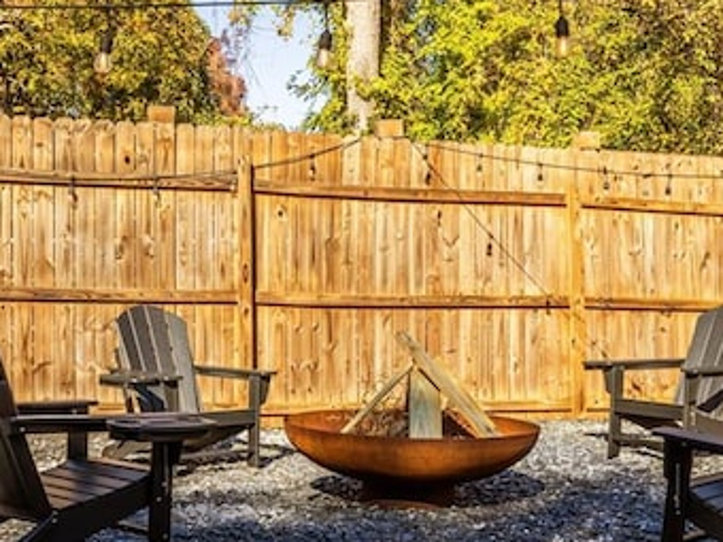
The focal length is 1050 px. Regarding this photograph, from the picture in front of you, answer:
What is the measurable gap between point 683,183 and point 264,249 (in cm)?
323

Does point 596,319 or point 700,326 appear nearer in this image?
point 700,326

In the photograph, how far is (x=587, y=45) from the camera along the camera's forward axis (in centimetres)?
1227

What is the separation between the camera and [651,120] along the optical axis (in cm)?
1181

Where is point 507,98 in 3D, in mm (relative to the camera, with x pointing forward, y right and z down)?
(11212, 1564, -1849)

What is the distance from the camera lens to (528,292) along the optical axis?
7443 mm

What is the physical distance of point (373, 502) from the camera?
492cm

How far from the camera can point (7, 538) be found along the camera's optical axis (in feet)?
13.7

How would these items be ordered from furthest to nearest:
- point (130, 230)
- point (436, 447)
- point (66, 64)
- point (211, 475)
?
1. point (66, 64)
2. point (130, 230)
3. point (211, 475)
4. point (436, 447)

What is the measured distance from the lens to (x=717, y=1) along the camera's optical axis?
435 inches

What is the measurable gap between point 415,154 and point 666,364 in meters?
2.23

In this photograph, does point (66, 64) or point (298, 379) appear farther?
point (66, 64)

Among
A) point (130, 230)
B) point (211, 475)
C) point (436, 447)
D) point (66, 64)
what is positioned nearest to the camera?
point (436, 447)

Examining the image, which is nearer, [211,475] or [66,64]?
[211,475]

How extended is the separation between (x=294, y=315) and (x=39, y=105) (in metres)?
8.29

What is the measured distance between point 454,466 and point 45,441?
3.29 metres

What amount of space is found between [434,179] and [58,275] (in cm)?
258

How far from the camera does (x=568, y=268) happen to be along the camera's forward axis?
24.7ft

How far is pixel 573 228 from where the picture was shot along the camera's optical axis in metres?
7.52

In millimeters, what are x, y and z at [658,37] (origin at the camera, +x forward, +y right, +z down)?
(11707, 3342, -2635)

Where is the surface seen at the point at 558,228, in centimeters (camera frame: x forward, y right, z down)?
(755, 142, -31)

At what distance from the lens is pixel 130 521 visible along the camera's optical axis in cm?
463

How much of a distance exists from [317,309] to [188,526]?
2.76m
